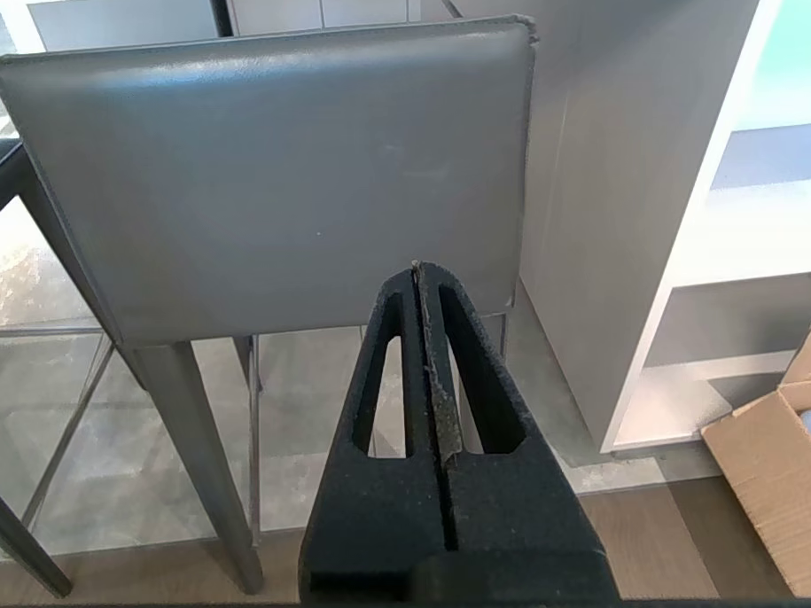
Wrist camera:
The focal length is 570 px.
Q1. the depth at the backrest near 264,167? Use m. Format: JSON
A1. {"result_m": 0.415}

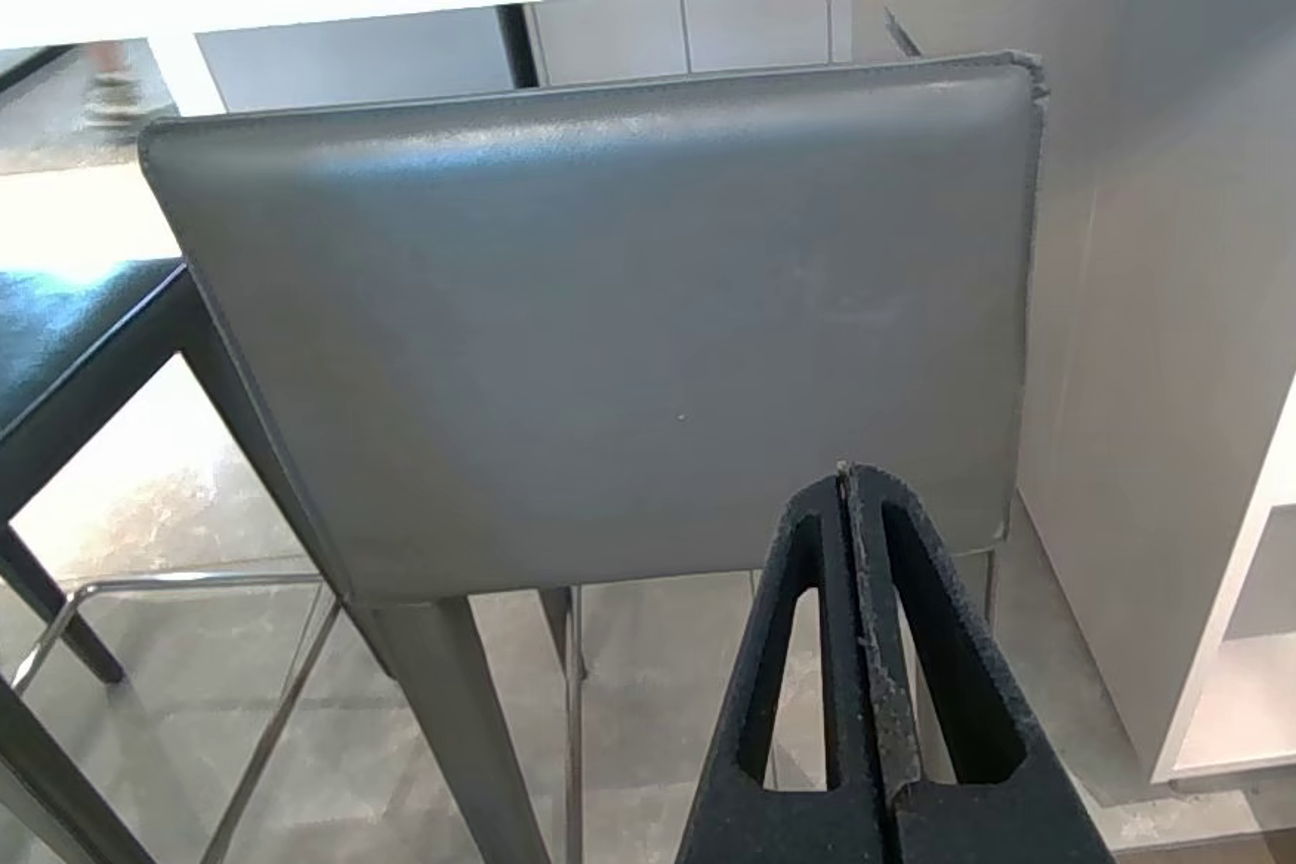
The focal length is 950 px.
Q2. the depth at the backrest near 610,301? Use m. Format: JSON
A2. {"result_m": 0.413}

